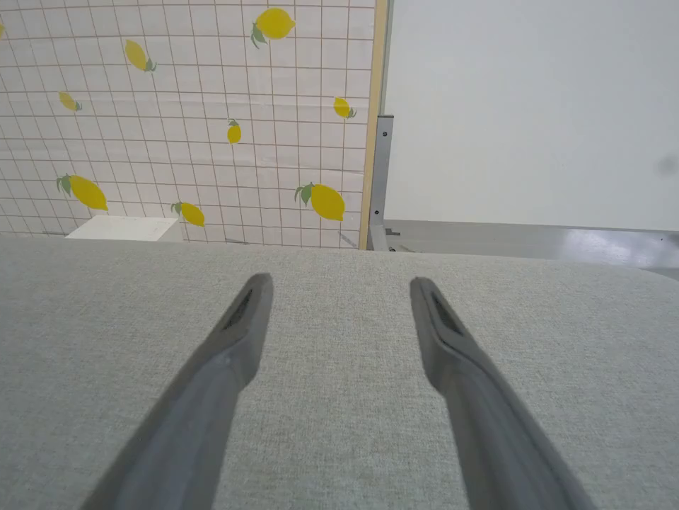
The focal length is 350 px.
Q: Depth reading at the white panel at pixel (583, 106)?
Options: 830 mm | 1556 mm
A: 830 mm
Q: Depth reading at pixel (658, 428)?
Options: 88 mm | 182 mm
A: 182 mm
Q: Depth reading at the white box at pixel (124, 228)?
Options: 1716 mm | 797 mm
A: 797 mm
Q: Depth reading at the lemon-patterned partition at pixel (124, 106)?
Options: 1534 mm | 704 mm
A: 704 mm
